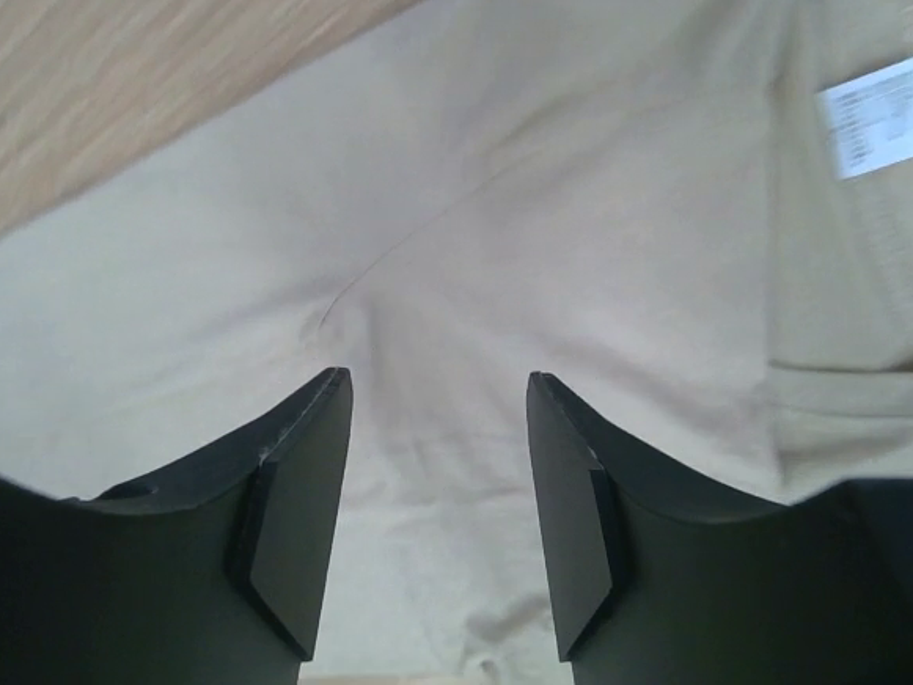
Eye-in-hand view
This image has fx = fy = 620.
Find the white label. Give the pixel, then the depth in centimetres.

<885, 132>, 20.5 cm

